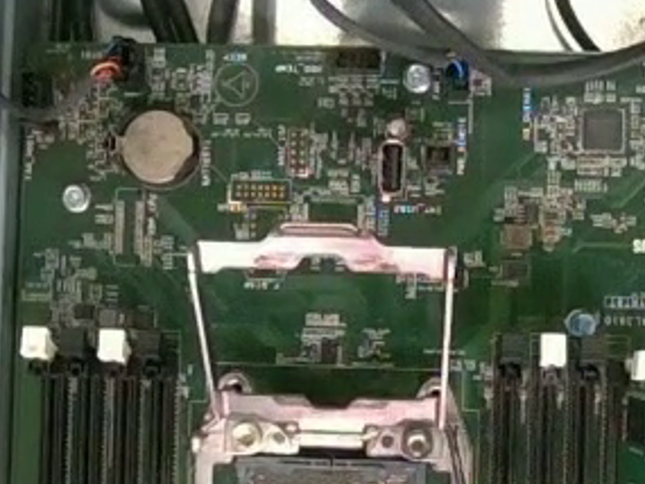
Q1. What is the distance between the camera and point x=320, y=32 in centimetres?
A1. 26.7

Q2. What is the distance between point x=320, y=32 and point x=564, y=44, measured point to point in centimetres?
A2. 7.1

Q3. I'd like the distance from the camera to point x=553, y=148. (Unit: centimetres)
A3. 24.5

Q4. Is point x=433, y=297 more distant from the camera than 20 centimetres? Write 1 for yes and 0 for no.
A4. 1

Q5. Distance from camera to point x=555, y=41: does it exceed 47 centimetres? Write 1 for yes and 0 for no.
A5. 0

Q6. For this image, is point x=589, y=383 less than 13 centimetres away from the camera? Write 1 for yes and 0 for no.
A6. 0

